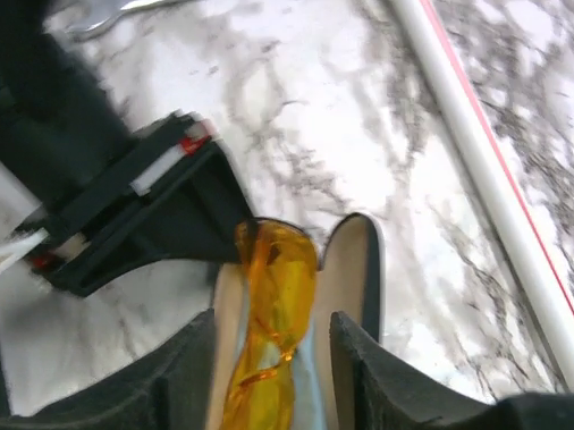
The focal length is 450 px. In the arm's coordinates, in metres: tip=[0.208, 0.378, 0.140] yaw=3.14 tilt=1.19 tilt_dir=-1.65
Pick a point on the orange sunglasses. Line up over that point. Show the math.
Orange sunglasses: at (266, 364)
Going straight down, the gripper lands at: (249, 357)
Offset right in the image ≈ 0.009 m
Offset up in the image ≈ -0.004 m
Image right, in the arm's axes = (cos(yaw), sin(yaw)) = (cos(3.14), sin(3.14)) = (-1.000, 0.002)
Image up, in the arm's axes = (-sin(yaw), cos(yaw)) = (-0.002, -1.000)
Move = offset right × image right + offset up × image up = 0.009 × (-1.000, 0.002) + (-0.004) × (-0.002, -1.000) = (-0.009, 0.004) m
Goal = tip + move = (0.208, 0.378) + (-0.009, 0.004) = (0.199, 0.382) m
Length of the move = √((-0.009)² + 0.004²) = 0.010 m
Lined up before the move (within 0.02 m)? 0.010 < 0.02, so yes
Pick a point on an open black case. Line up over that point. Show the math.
Open black case: at (374, 273)
Going straight down, the gripper lands at: (249, 357)
Offset right in the image ≈ 0.058 m
Offset up in the image ≈ 0.035 m
Image right, in the arm's axes = (cos(yaw), sin(yaw)) = (cos(3.14), sin(3.14)) = (-1.000, 0.002)
Image up, in the arm's axes = (-sin(yaw), cos(yaw)) = (-0.002, -1.000)
Move = offset right × image right + offset up × image up = 0.058 × (-1.000, 0.002) + 0.035 × (-0.002, -1.000) = (-0.058, -0.035) m
Goal = tip + move = (0.208, 0.378) + (-0.058, -0.035) = (0.150, 0.343) m
Length of the move = √((-0.058)² + (-0.035)²) = 0.068 m
Lined up before the move (within 0.02 m)? 0.068 ≥ 0.02, so no
